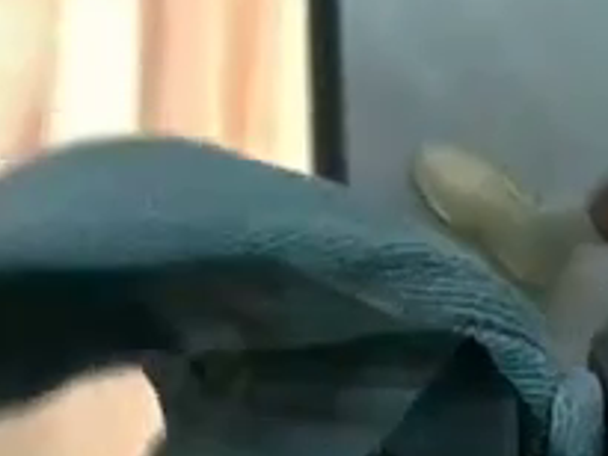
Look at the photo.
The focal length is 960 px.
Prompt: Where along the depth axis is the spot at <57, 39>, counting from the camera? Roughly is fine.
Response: about 50 centimetres

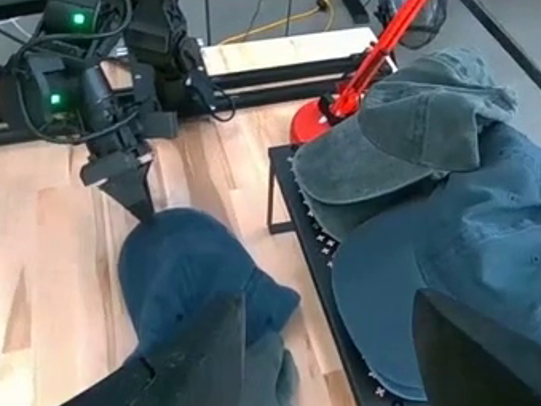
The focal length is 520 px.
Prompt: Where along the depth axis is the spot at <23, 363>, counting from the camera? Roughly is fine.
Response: about 58 centimetres

